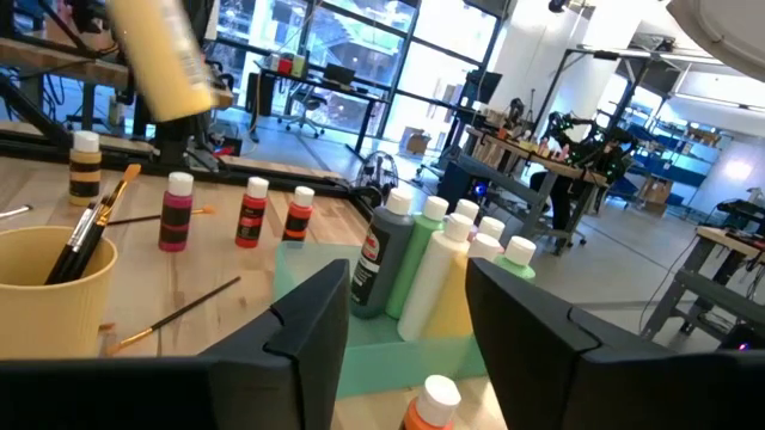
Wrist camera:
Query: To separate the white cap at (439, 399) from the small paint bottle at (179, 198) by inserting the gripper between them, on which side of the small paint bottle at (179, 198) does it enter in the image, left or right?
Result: Right.
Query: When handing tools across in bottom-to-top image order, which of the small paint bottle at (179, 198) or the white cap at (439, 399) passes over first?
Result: The white cap.
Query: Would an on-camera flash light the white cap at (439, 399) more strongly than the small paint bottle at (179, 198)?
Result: Yes.
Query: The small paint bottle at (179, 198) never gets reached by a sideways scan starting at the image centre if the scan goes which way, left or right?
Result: Right.
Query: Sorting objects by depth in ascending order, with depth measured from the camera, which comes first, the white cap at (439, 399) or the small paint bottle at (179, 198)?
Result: The white cap.
